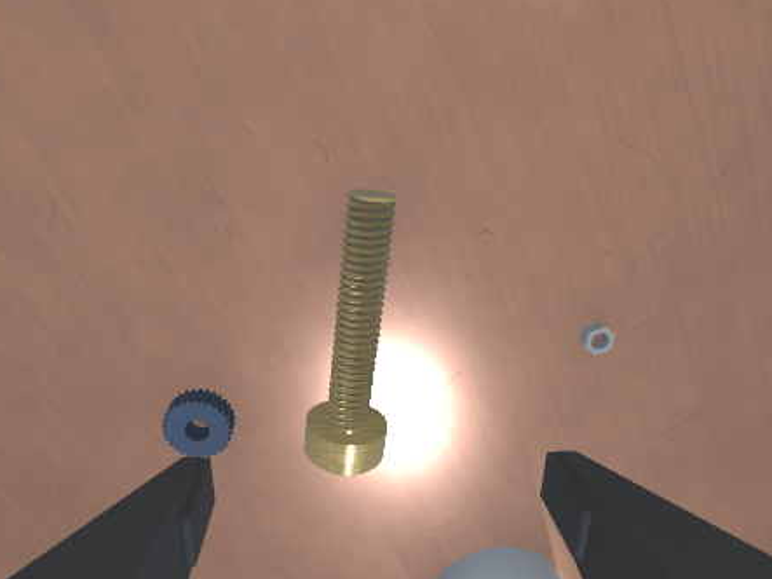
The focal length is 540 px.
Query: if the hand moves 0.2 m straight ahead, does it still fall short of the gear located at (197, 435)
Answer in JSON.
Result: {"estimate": false}
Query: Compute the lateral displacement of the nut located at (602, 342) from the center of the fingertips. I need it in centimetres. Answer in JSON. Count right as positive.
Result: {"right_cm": 11.5}
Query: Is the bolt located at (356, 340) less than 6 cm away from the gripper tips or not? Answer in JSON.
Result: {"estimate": false}
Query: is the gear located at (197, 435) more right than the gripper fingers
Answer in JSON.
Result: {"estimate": false}
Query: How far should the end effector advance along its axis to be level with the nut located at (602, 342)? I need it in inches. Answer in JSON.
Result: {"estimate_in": 4.5}
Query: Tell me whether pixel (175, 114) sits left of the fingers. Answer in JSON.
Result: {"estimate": true}
